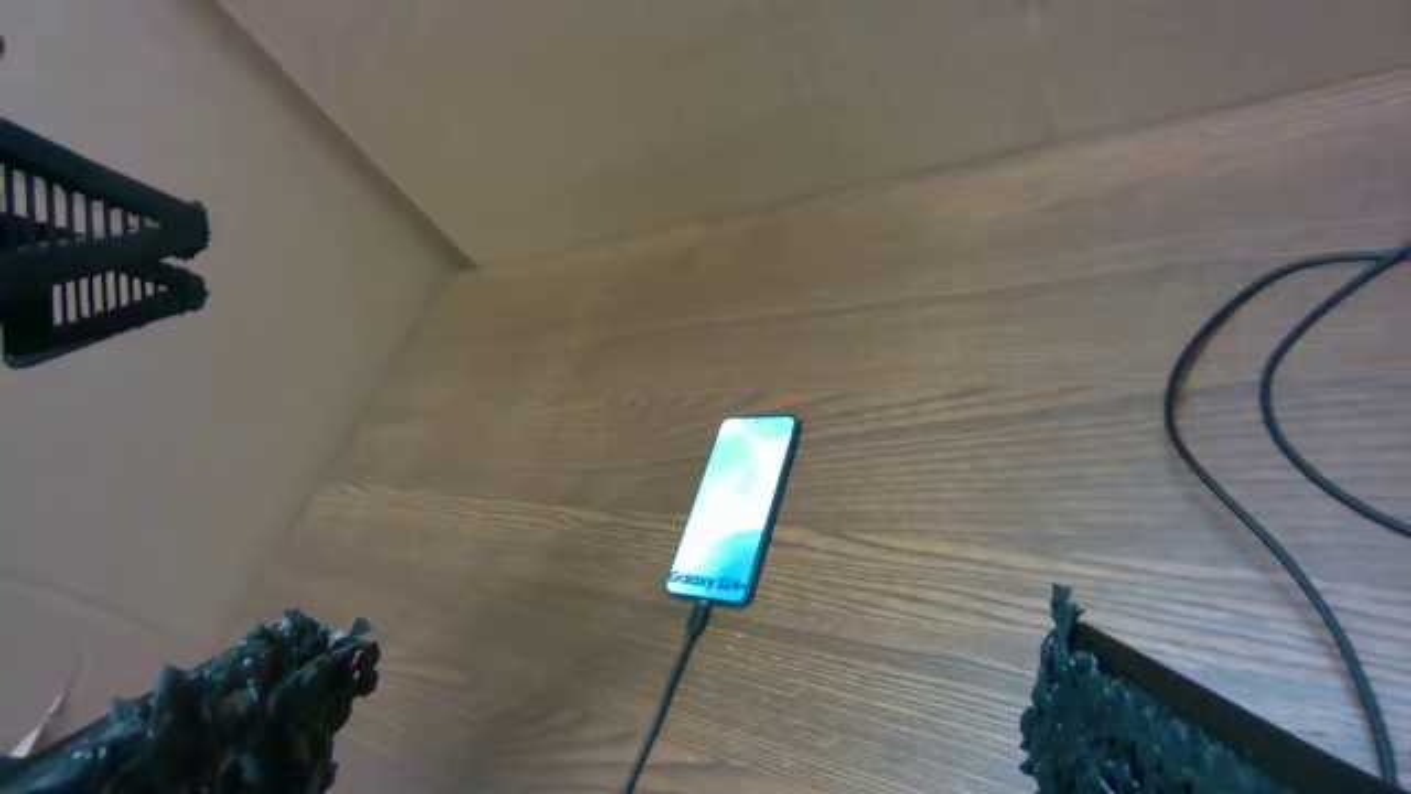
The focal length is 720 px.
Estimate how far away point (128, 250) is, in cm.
25.1
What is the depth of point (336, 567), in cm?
82.3
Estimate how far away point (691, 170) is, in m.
0.792
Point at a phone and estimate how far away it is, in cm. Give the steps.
Position in the image: (717, 563)
Opposite edges: (706, 601), (759, 418)
Span in the image = √((759 - 706)² + (601 - 418)²) = 191 px
Actual span ≈ 15.4 cm
Distance from the camera = focal length × actual span / span in the image = 720 × 15.4 / 191 = 58.1 cm
